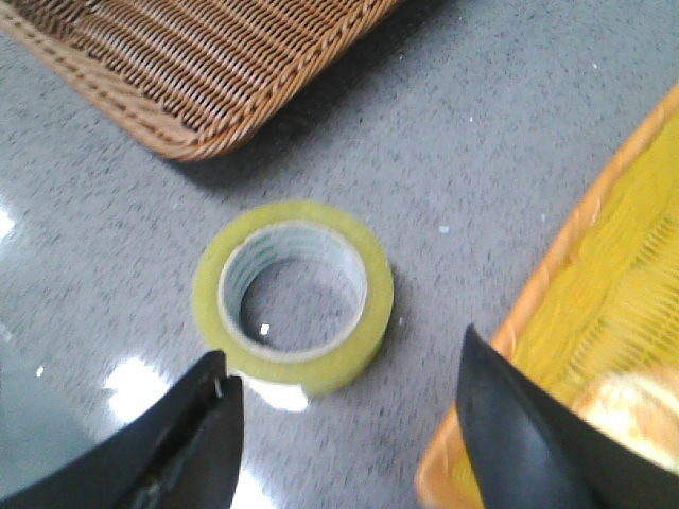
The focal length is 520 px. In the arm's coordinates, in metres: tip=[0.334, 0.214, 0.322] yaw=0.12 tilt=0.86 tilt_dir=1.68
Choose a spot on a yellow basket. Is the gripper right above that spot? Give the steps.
Yellow basket: pixel (595, 313)
Where the gripper would land: (345, 472)
Gap right in the image ≈ 0.151 m
Gap up in the image ≈ 0.084 m
Image right, in the arm's axes = (cos(yaw), sin(yaw)) = (cos(0.12), sin(0.12)) = (0.993, 0.120)
Image up, in the arm's axes = (-sin(yaw), cos(yaw)) = (-0.120, 0.993)
Move = gap right · image right + gap up · image up = 0.151 · (0.993, 0.120) + 0.084 · (-0.120, 0.993) = (0.140, 0.102) m
Target = tip + move = (0.334, 0.214) + (0.140, 0.102) = (0.474, 0.316) m
Distance to move = √(0.140² + 0.102²) = 0.173 m
Lined up (within 0.02 m)? 0.173 ≥ 0.02, so no
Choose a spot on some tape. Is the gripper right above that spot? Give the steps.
Tape: pixel (272, 233)
Where the gripper would land: (345, 472)
Gap right in the image ≈ -0.040 m
Gap up in the image ≈ 0.124 m
Image right, in the arm's axes = (cos(yaw), sin(yaw)) = (cos(0.12), sin(0.12)) = (0.993, 0.120)
Image up, in the arm's axes = (-sin(yaw), cos(yaw)) = (-0.120, 0.993)
Move = gap right · image right + gap up · image up = -0.040 · (0.993, 0.120) + 0.124 · (-0.120, 0.993) = (-0.055, 0.118) m
Target = tip + move = (0.334, 0.214) + (-0.055, 0.118) = (0.279, 0.332) m
Distance to move = √((-0.055)² + 0.118²) = 0.130 m
Lined up (within 0.02 m)? 0.130 ≥ 0.02, so no
